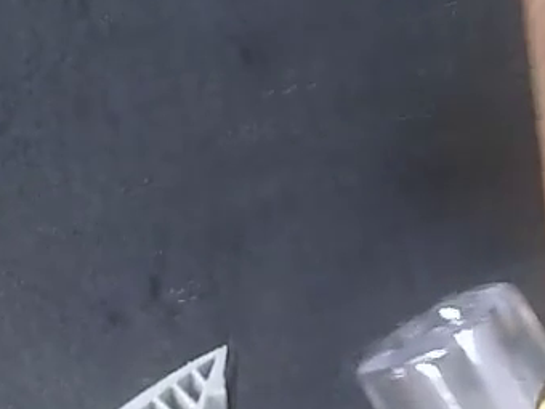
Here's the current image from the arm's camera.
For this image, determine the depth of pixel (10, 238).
around 21.1cm

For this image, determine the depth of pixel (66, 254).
around 20.9cm

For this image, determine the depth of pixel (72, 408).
around 20.9cm

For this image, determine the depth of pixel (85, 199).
around 20.8cm

